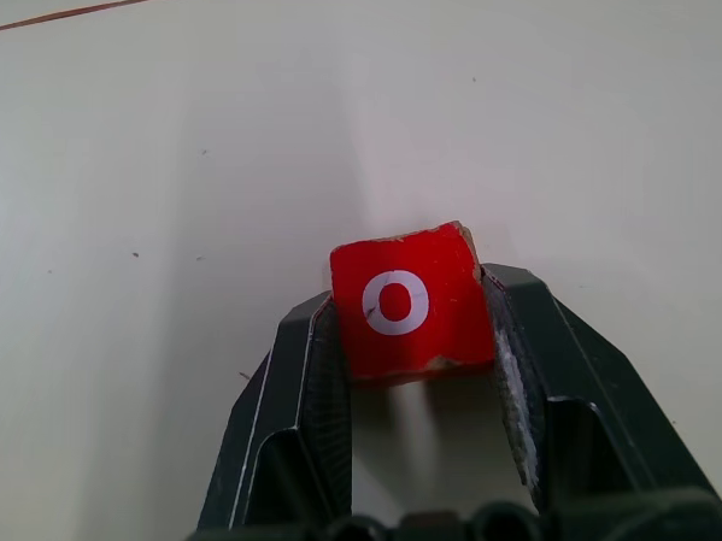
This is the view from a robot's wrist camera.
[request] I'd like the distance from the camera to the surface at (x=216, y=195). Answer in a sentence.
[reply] In camera coordinates, the surface at (x=216, y=195) has a depth of 130 mm.
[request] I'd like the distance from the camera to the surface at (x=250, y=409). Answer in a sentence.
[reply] In camera coordinates, the surface at (x=250, y=409) has a depth of 69 mm.
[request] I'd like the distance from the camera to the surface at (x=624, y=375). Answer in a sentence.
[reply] In camera coordinates, the surface at (x=624, y=375) has a depth of 65 mm.
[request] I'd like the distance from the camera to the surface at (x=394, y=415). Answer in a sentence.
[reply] In camera coordinates, the surface at (x=394, y=415) has a depth of 97 mm.
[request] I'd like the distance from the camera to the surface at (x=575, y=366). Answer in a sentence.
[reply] In camera coordinates, the surface at (x=575, y=366) has a depth of 66 mm.
